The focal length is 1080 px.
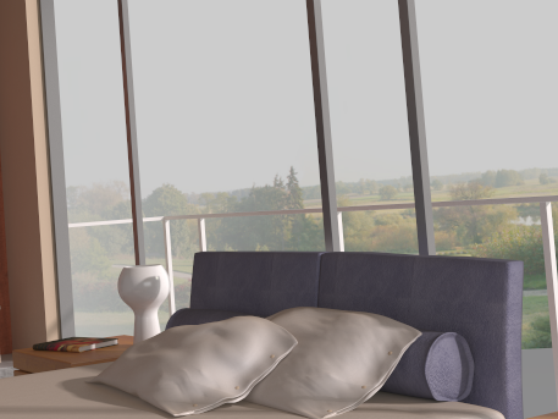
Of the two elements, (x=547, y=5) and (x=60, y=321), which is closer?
(x=60, y=321)

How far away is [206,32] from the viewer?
23.4m

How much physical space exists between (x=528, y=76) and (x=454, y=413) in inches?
822

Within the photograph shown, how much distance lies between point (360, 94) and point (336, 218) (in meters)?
19.1

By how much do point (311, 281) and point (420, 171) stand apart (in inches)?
23.1

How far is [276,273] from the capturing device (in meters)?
3.92

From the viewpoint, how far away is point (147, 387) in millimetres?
3242

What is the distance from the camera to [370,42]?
76.0 feet

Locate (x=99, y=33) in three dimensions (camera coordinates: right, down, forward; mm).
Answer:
(-3966, -3888, 23574)

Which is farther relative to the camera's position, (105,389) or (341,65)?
(341,65)

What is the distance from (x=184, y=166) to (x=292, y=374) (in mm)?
20527

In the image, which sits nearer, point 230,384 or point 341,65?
point 230,384

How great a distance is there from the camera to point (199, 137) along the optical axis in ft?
77.0

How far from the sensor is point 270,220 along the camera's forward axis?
23.4 metres

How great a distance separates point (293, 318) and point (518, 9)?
813 inches

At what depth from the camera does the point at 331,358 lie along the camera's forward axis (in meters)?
3.10

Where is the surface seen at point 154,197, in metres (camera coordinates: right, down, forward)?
(-2.72, -0.26, 23.55)

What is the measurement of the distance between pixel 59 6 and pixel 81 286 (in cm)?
624

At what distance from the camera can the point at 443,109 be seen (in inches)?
909

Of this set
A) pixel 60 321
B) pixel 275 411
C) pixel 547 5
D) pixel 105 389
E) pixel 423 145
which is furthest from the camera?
pixel 547 5

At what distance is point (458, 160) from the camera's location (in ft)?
75.7

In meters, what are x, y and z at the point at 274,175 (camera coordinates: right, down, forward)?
(-0.11, -0.74, 23.36)

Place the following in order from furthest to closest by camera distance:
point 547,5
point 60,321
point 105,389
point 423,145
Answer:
point 547,5
point 60,321
point 423,145
point 105,389
